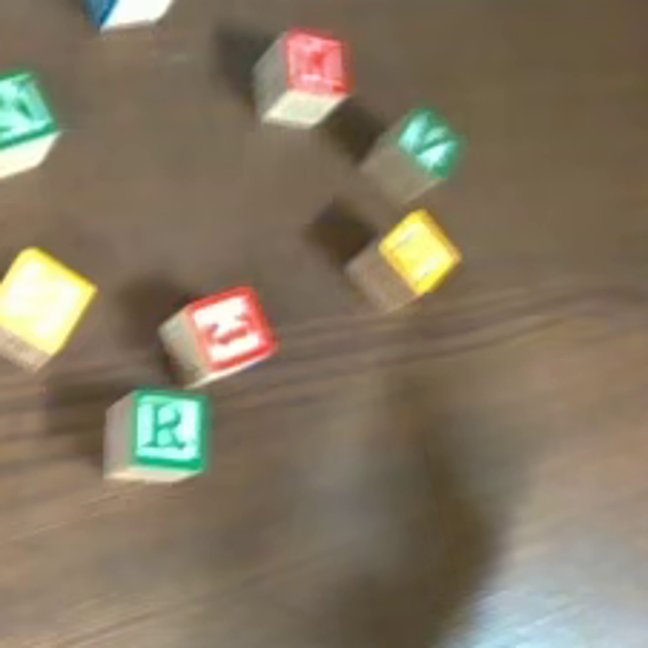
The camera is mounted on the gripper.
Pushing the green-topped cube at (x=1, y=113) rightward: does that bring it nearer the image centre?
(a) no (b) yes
(b)
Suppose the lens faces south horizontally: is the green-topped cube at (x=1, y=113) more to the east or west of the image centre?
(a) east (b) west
(a)
